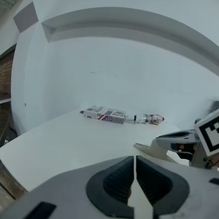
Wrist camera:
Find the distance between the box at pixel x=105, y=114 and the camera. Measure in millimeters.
515 millimeters
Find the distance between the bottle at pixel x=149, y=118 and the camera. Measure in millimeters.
509 millimeters
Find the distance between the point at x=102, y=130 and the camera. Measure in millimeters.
399 millimeters
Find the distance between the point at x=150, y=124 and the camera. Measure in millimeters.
512 millimeters
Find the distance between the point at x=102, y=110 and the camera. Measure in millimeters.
594 millimeters
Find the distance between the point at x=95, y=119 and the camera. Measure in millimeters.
507 millimeters
